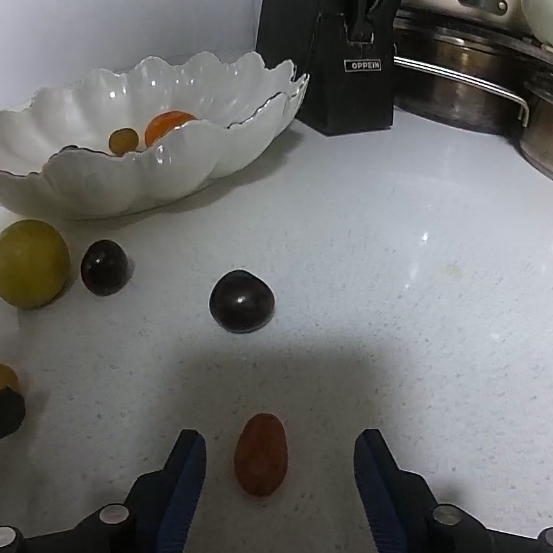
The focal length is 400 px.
Input: If the camera may only move in a straight line, which of the black knife block at x=307, y=15 or the small red-brown oval fruit at x=261, y=456 is the longer trip to bump?
Output: the black knife block
Input: Would the lens need a shorter focus distance for the black knife block at x=307, y=15 than for the small red-brown oval fruit at x=261, y=456?
Output: no
Input: If you slide a card upward over the picture from the bottom, which of the small red-brown oval fruit at x=261, y=456 or the black knife block at x=307, y=15 disappears sooner?
Output: the small red-brown oval fruit
Input: If your eyes travel up the frame, which of the small red-brown oval fruit at x=261, y=456 or the black knife block at x=307, y=15 is the final one they meet?
Output: the black knife block
